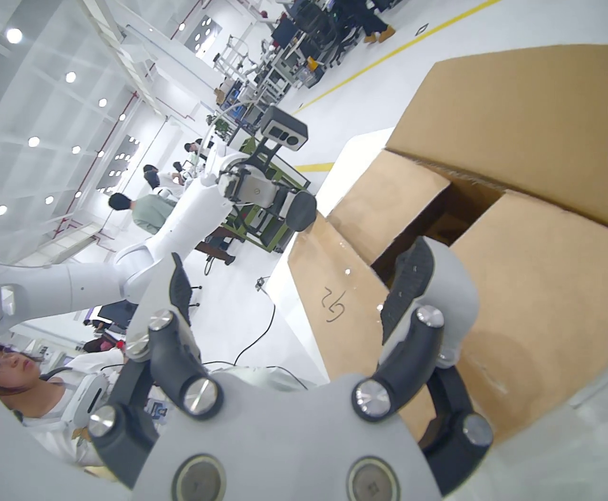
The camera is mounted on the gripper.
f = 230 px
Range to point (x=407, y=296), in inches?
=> roughly 3.2 inches
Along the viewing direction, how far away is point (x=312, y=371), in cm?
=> roughly 122.0 centimeters
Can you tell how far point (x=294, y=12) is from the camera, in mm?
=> roughly 3404 millimeters
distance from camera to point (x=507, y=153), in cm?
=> roughly 16.7 centimeters
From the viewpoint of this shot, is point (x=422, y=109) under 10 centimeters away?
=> no
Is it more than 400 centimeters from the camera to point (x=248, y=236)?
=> no
